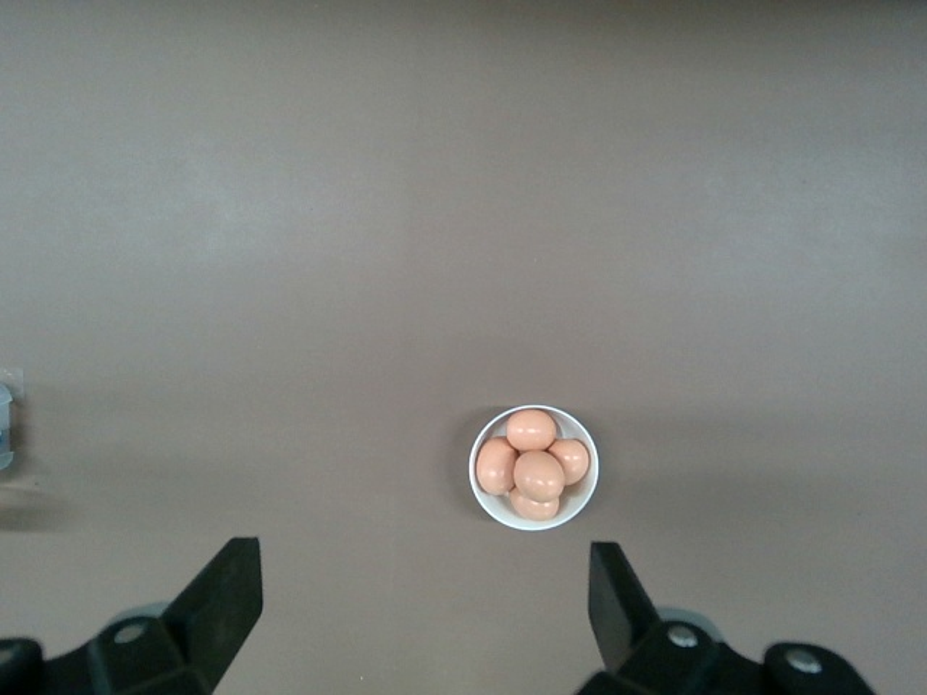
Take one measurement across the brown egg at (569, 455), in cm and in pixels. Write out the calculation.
Physical size ≈ 3.8 cm
Endpoints: (563, 441), (581, 478)
Size in pixels = √((581 - 563)² + (478 - 441)²) = 41 px
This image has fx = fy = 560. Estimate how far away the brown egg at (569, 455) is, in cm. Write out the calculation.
Distance = focal length × physical size / size in pixels = 560 × 3.8 / 41 = 51.9 cm
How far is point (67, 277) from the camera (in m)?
0.544
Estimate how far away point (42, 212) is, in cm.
53.7
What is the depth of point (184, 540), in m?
0.573
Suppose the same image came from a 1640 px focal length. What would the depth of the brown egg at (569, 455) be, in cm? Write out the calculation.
Distance = focal length × physical size / size in pixels = 1640 × 3.8 / 41 = 152.0 cm
